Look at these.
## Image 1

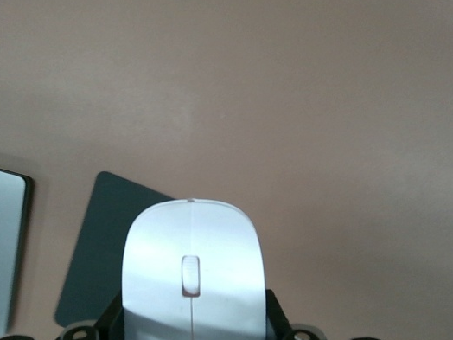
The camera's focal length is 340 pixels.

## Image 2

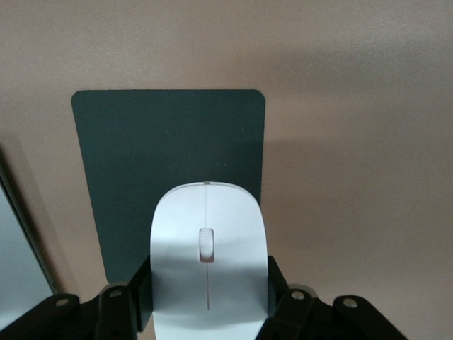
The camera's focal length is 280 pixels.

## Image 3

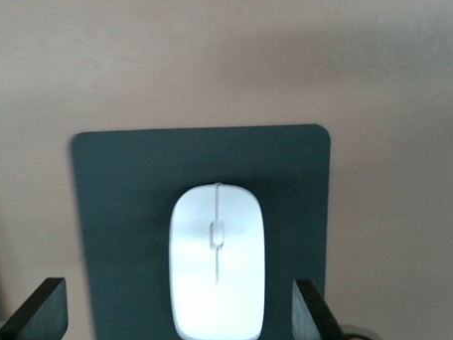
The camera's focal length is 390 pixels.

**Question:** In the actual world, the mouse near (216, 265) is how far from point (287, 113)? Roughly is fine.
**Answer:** About 10 cm.

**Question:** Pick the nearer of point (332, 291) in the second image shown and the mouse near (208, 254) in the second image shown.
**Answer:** The mouse near (208, 254) in the second image shown.

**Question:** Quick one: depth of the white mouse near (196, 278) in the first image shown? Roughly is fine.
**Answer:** About 13 cm.

